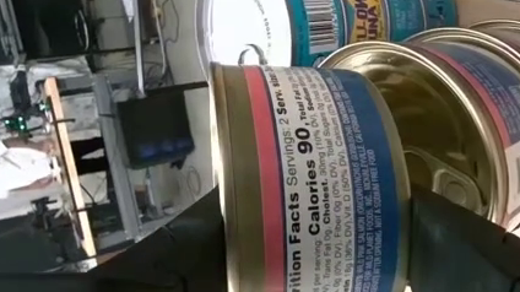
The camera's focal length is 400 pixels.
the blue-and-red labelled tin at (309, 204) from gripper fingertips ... 1.1 inches
